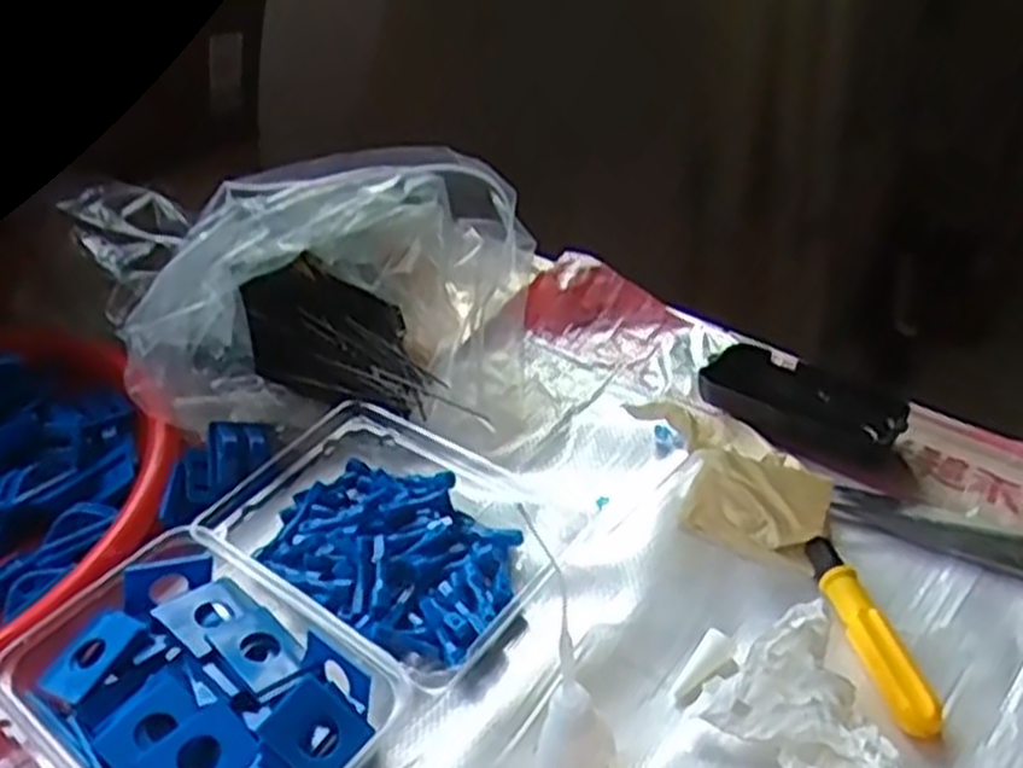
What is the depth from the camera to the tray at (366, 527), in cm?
48.5
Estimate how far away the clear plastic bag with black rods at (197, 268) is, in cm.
58.3
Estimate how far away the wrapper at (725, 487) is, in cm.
48.1
